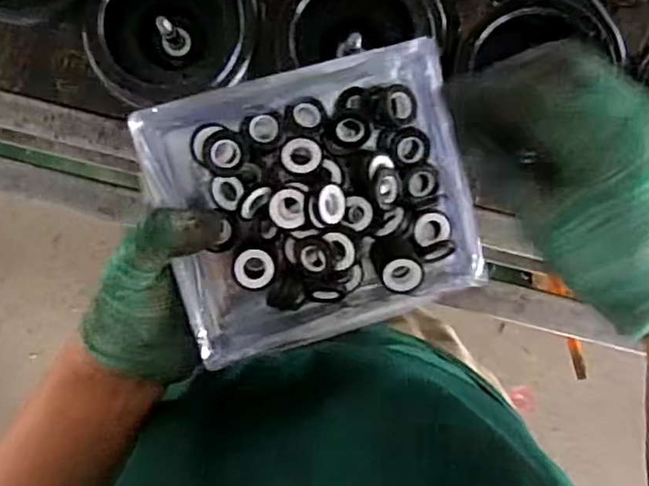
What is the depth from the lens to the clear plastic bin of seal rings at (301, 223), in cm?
35.3
